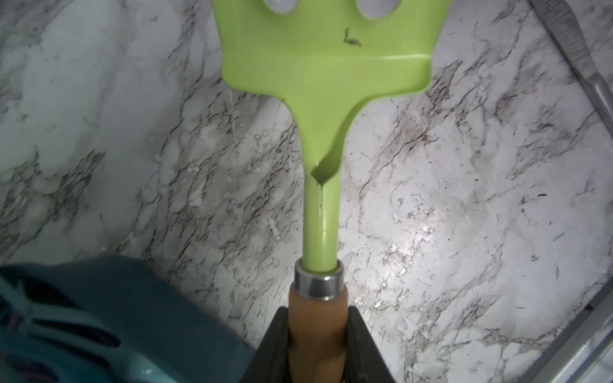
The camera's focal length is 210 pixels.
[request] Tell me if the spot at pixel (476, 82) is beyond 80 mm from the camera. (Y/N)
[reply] Y
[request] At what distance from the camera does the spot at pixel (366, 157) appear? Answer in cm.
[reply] 17.4 cm
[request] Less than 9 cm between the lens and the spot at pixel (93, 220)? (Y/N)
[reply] N
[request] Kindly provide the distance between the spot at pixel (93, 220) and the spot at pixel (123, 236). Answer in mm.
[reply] 27 mm
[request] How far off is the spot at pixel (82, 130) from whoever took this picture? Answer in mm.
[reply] 172 mm
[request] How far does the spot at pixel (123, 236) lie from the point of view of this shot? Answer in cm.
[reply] 17.4 cm
